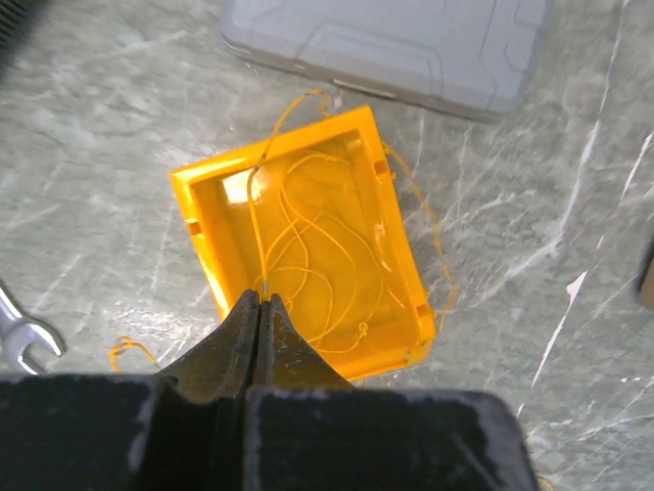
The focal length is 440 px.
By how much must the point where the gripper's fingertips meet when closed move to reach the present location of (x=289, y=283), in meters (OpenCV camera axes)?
(-0.008, 0.011, 0.187)

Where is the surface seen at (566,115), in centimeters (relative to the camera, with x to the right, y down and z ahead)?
(17.4, -9.5, 33.9)

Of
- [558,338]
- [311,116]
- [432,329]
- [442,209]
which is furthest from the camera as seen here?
[558,338]

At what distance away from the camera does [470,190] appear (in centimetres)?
34.1

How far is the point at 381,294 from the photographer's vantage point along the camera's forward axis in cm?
34.3

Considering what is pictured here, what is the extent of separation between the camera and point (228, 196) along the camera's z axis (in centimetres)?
32.0

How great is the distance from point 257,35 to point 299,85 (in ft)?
0.192

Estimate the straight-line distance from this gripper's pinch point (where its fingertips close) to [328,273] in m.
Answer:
0.190

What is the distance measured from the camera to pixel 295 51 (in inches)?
10.58

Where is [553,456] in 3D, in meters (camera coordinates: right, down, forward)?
(0.188, 0.176, 0.384)

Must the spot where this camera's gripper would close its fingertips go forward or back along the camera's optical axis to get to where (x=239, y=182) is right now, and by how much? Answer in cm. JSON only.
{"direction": "forward", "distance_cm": 17.3}

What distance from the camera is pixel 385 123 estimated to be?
32.6 cm

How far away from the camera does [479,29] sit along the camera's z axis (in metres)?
0.276

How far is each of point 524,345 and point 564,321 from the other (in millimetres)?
36

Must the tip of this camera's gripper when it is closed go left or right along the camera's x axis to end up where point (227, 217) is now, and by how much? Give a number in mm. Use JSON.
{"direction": "left", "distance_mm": 53}

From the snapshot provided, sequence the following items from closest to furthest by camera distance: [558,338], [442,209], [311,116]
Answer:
[311,116] < [442,209] < [558,338]

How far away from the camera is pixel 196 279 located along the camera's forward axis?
1.083 feet

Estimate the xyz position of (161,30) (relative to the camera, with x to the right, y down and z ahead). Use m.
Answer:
(-0.116, -0.152, 0.300)

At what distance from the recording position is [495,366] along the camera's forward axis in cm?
36.6

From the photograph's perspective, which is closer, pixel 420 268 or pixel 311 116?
pixel 311 116

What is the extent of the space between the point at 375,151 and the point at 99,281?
228mm

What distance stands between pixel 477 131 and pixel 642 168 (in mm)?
129

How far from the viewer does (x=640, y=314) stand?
0.371m

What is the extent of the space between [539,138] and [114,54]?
31.3cm

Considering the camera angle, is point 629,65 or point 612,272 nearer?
point 629,65

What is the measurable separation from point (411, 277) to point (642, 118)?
0.227m
